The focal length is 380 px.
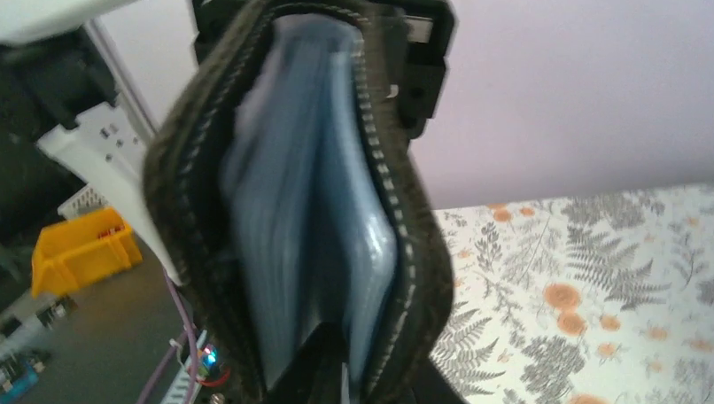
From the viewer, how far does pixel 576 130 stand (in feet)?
1.933

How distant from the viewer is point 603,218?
1.823 feet

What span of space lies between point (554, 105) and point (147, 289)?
740 mm

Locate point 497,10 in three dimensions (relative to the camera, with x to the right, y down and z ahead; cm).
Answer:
(19.0, -26.0, 51.3)

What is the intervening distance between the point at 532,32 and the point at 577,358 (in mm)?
419

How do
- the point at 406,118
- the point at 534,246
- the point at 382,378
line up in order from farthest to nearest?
the point at 534,246 → the point at 406,118 → the point at 382,378

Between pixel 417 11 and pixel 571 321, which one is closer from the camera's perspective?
pixel 417 11

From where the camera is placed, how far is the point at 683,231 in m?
0.501

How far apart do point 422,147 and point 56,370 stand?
65.9cm

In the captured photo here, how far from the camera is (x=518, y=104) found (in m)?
0.581

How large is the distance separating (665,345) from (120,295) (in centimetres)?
79.3

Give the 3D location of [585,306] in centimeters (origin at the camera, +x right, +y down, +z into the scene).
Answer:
(27.2, 12.4, 44.5)

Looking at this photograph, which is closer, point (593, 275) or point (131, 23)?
point (593, 275)

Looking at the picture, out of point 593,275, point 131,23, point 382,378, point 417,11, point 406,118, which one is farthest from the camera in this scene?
point 131,23

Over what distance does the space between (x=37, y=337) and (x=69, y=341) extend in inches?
3.07

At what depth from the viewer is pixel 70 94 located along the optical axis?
1.101 feet

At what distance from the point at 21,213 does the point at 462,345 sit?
2.167 metres

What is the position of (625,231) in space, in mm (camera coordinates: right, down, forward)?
(376, 42, 525)

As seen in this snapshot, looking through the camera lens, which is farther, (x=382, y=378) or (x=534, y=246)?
(x=534, y=246)

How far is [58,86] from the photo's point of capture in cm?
32.9

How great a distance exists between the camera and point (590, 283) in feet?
1.544

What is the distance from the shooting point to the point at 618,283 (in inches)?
18.09

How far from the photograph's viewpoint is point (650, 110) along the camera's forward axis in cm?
55.4
